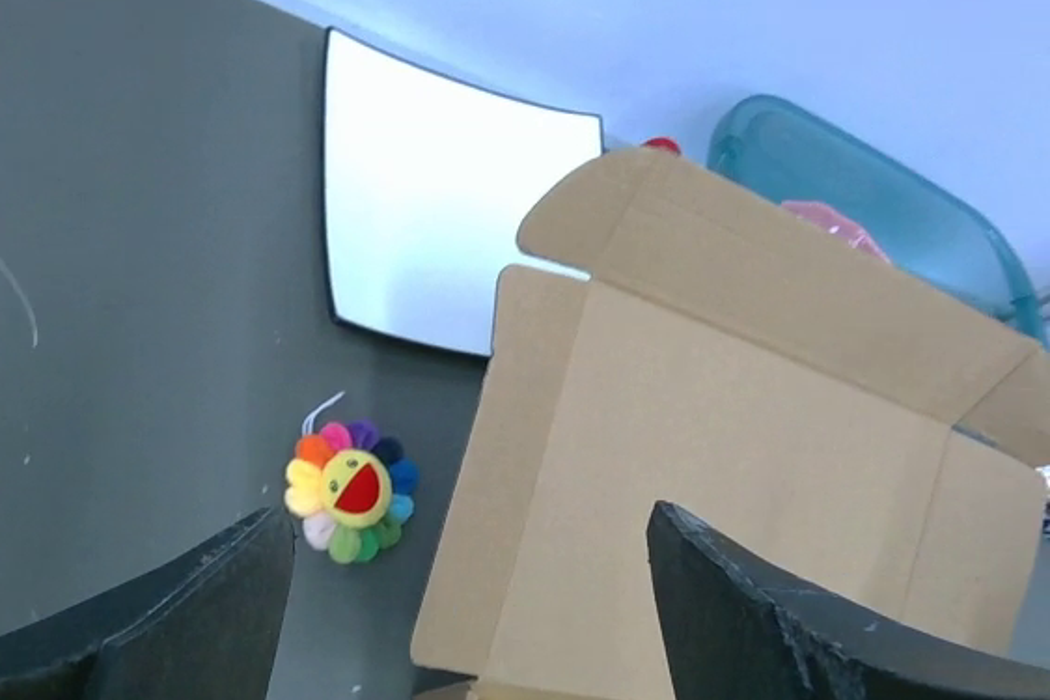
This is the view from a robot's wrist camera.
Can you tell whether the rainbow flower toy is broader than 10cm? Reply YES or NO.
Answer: NO
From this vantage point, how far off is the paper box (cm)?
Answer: approx. 35.1cm
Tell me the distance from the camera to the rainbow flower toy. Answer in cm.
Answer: approx. 36.5cm
